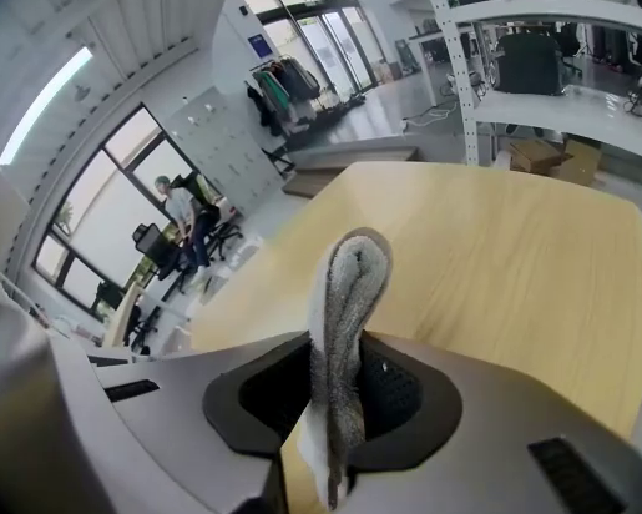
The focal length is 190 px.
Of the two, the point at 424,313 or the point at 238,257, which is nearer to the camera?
the point at 424,313

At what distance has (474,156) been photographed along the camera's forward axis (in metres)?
0.574

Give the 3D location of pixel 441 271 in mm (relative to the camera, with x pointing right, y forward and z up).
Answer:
(131, 183, -18)

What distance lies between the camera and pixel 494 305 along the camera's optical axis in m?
0.133

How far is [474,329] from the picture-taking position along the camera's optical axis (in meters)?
0.134

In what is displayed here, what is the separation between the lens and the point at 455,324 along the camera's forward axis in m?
0.146

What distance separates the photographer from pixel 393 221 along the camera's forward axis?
10.55 inches

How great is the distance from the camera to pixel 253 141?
8.086 feet

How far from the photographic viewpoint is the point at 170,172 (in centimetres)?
244.6

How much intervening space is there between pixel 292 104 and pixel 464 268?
345.7 centimetres

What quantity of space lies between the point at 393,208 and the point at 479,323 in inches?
8.18

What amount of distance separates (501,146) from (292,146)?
2.998m

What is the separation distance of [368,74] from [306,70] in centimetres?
243.2

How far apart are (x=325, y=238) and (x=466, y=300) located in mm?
233

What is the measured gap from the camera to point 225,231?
279.1cm

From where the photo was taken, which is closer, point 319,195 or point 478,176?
point 478,176

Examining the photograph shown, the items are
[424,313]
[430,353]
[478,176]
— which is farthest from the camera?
[478,176]

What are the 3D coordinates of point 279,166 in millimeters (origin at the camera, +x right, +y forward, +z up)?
(-734, 3037, 1556)

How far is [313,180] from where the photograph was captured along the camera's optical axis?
2117 millimetres

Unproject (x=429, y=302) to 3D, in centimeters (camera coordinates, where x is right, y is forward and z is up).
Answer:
(10.9, 17.3, -4.8)

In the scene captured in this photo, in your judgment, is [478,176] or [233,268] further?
[233,268]

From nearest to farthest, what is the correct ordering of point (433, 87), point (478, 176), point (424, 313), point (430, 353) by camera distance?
point (430, 353) < point (424, 313) < point (478, 176) < point (433, 87)

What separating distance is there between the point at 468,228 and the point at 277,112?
332.4 centimetres
